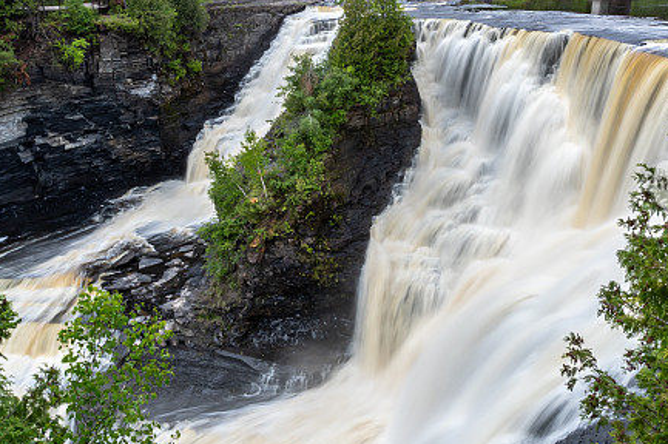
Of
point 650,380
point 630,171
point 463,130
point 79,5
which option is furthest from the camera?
point 79,5

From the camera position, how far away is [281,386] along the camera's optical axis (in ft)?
59.9

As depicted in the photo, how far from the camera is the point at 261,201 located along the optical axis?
2135 cm

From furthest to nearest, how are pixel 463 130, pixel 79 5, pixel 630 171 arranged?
pixel 79 5 → pixel 463 130 → pixel 630 171

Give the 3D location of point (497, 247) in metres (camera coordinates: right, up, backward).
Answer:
(4.91, -0.74, -18.46)

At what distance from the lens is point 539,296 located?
14744 mm

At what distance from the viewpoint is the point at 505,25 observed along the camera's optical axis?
28.2 m

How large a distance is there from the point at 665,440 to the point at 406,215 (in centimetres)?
1655

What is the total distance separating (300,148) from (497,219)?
7.10 meters

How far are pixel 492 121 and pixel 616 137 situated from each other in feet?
19.0

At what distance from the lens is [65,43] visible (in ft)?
106

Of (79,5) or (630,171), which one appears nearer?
(630,171)

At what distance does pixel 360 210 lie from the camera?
71.9 feet

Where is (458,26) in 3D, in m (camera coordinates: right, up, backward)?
(5.59, 8.72, -27.04)

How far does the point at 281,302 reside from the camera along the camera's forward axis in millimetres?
20112

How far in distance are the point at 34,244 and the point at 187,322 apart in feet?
39.9

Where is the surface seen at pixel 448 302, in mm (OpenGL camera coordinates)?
(3255, -2265, -17642)

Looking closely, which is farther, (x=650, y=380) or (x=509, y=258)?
(x=509, y=258)

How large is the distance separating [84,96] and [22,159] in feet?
14.6

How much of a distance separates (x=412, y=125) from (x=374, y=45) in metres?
3.49

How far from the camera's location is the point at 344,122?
75.3 ft

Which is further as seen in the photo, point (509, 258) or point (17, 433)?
point (509, 258)

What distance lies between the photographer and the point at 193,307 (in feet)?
67.1
